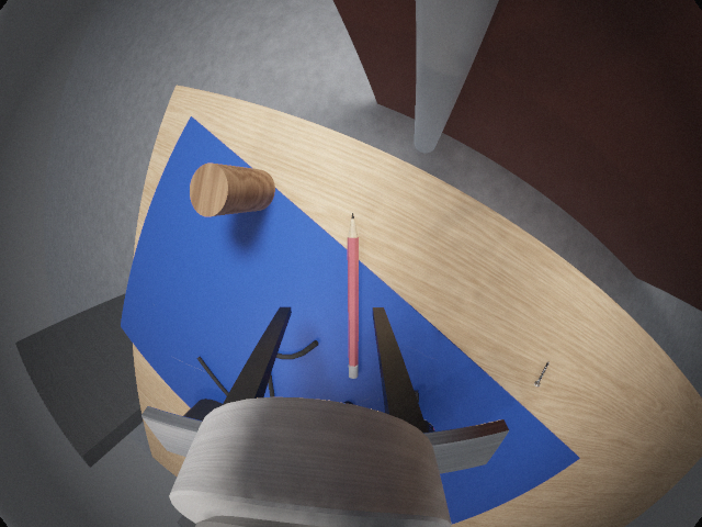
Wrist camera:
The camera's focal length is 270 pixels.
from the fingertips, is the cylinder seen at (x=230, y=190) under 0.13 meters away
Yes

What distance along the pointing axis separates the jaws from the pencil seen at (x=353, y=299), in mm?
Roughly 39 millimeters

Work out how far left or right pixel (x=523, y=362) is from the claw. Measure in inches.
Right: 6.7 inches

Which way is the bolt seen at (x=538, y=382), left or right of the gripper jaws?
Right

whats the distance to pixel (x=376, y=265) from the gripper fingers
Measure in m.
Roughly 0.060 meters

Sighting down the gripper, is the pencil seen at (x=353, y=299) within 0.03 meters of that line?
Yes

